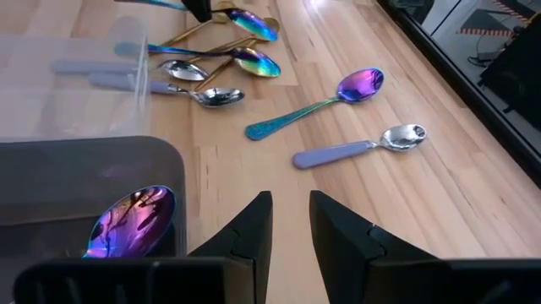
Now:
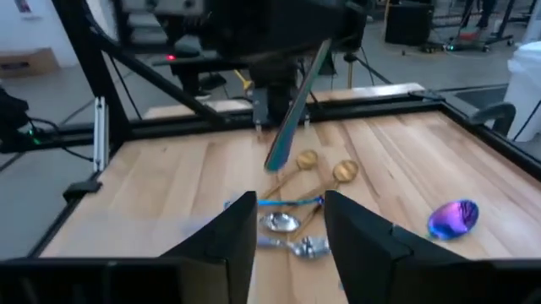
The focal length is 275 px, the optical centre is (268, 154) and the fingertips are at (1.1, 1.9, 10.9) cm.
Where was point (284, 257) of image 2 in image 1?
[185, 105]
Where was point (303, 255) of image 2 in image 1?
[206, 105]
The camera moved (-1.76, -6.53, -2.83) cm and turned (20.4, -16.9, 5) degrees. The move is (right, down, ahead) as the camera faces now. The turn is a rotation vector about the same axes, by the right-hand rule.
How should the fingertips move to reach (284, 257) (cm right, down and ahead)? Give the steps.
In image 1: (185, 105)
Lens distortion: small
Corrected for the turn = (185, 105) rotated by (-20.4, 16.9, -5) degrees = (270, 208)
Disparity in y = 208 - 257 = -49 px
Pixels from centre = 208 - 154 = 54 px
Depth = (focal length * move down - pixels from centre * move ahead) / disparity = (275 * (-6.53) - 54 * (-2.83)) / (-49) = (-1795.75 - (-152.82)) / (-49) = -1642.93 / (-49) = 33.5 cm
Right of the camera = (x - centre x) * depth / focal length = (284 - 268) * 33.5 / 275 = 1.9 cm
Down from the camera = (y - centre y) * depth / focal length = (257 - 154) * 33.5 / 275 = 12.5 cm
From the fingertips = (right, down, depth) - fingertips = (1.9, 12.5, 33.5) - (1.1, 1.9, 10.9) = (0.8, 10.6, 22.6) cm
Would the fingertips close on that exact spot? no
